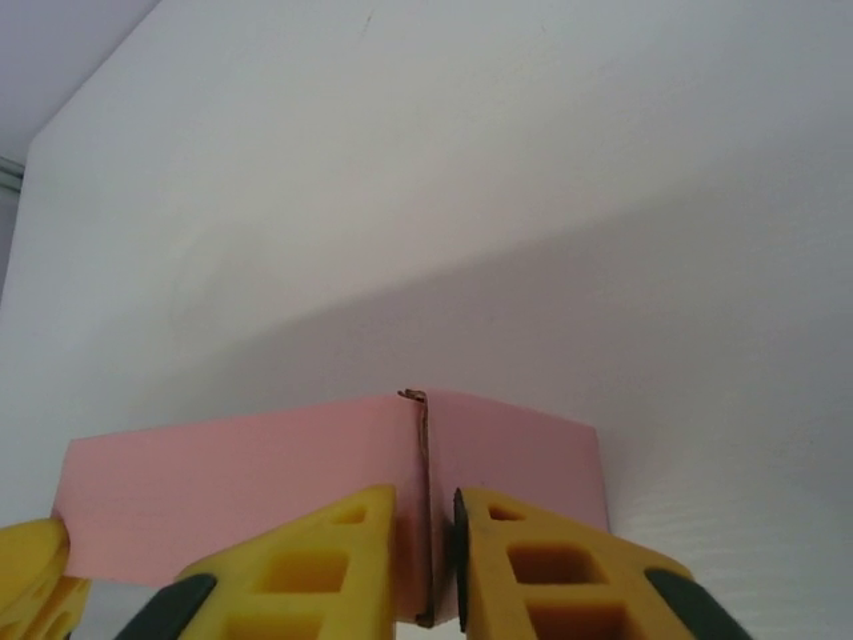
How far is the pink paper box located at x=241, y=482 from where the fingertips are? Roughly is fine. ~4 cm
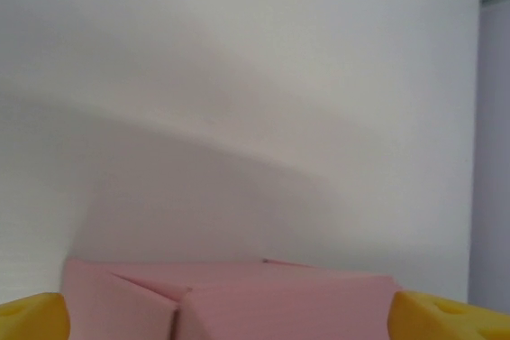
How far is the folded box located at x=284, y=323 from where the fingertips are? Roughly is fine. ~3 cm
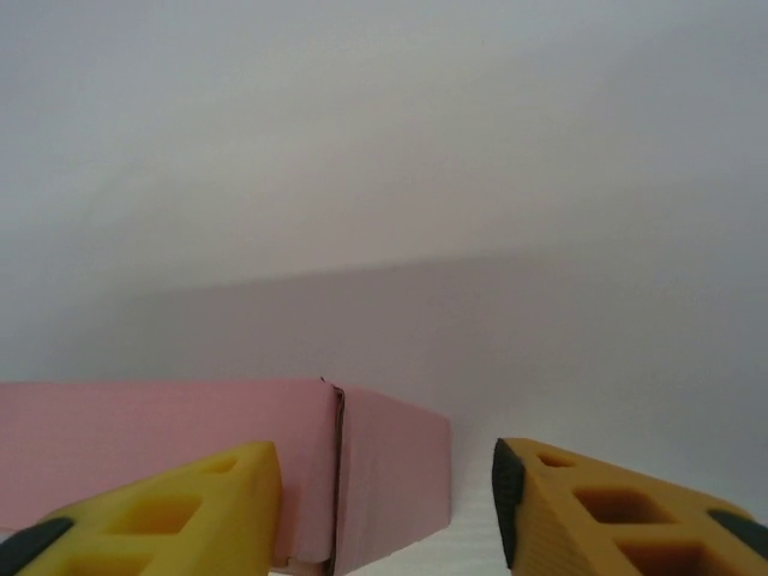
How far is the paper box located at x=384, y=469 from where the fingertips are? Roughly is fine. ~3 cm
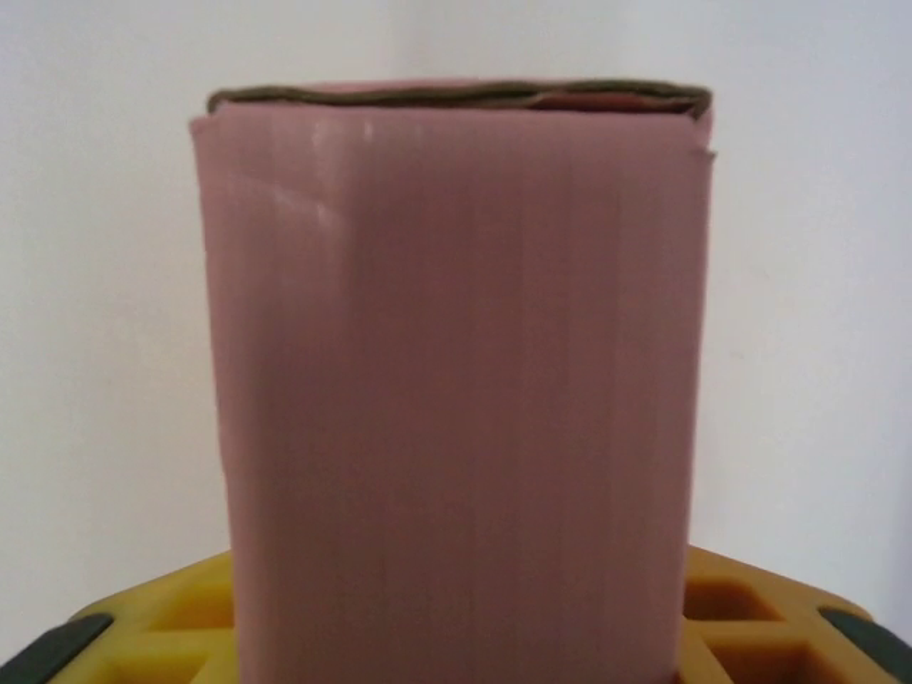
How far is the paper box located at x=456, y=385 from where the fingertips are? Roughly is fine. ~6 cm
